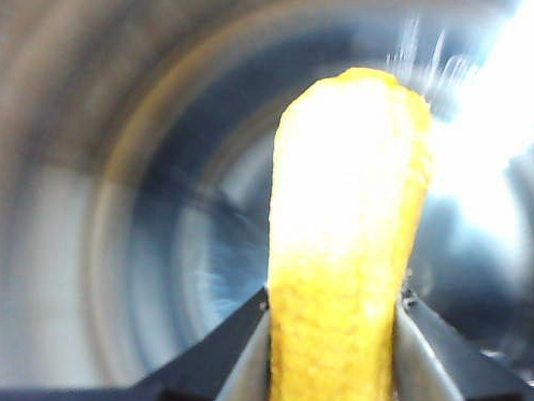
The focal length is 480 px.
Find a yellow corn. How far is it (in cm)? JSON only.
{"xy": [341, 272], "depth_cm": 10.7}
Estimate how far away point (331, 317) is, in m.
0.107
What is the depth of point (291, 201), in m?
0.111
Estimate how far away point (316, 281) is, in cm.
10.8
